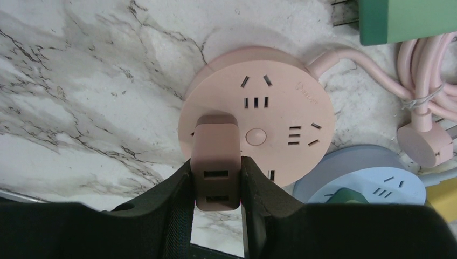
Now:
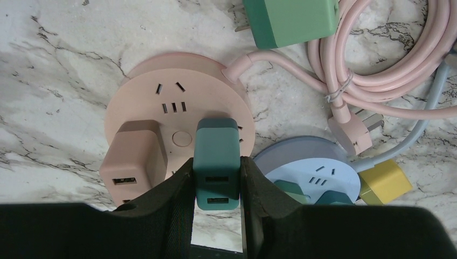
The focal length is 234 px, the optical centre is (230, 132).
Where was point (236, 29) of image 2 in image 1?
[333, 23]
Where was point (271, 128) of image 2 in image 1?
[338, 132]
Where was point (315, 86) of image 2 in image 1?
[397, 91]
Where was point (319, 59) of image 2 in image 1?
[410, 63]
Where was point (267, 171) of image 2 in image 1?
[334, 177]
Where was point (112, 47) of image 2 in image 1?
[199, 29]
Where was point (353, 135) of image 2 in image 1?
[436, 145]
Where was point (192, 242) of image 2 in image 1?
[223, 250]
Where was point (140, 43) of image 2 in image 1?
[229, 28]
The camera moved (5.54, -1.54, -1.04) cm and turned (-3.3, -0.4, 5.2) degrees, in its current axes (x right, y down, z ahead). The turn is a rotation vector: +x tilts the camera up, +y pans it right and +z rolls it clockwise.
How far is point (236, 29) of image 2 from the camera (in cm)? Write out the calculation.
Match in image 1: (333, 23)
Lens distortion: small
Corrected for the turn = (333, 23) rotated by (3.3, 0.4, -5.2) degrees = (327, -4)
Disparity in x = 327 − 236 = 91 px
Pixels from centre = 327 − 230 = 97 px
Depth = (focal length × move right − pixels from centre × move ahead) / disparity = (234 × 5.54 − 97 × (-1.04)) / 91 = (1296.36 − (-100.88)) / 91 = 1397.24 / 91 = 15.4 cm
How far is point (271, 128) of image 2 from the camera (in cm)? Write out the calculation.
Match in image 1: (338, 132)
Lens distortion: small
Corrected for the turn = (338, 132) rotated by (3.3, 0.4, -5.2) degrees = (339, 109)
Disparity in x = 339 − 271 = 68 px
Pixels from centre = 339 − 230 = 109 px
Depth = (focal length × move right − pixels from centre × move ahead) / disparity = (234 × 5.54 − 109 × (-1.04)) / 68 = (1296.36 − (-113.36)) / 68 = 1409.72 / 68 = 20.7 cm
